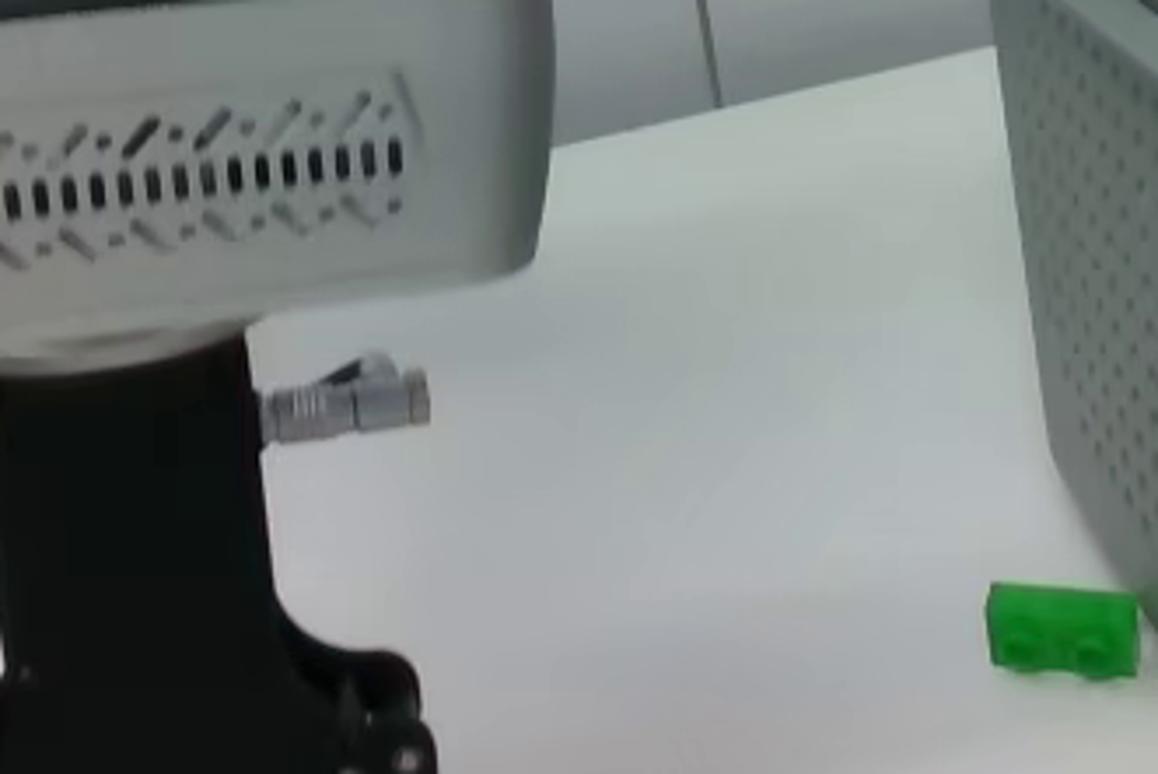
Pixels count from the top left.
Based on the photo, is the small green block at (1072, 632) too wide to grip with fingers that open to 4 centimetres? Reply YES or NO.
Answer:
NO
Considering only horizontal position, should the small green block at (1072, 632) be moved right or left to be centred in the frame?
Answer:
left
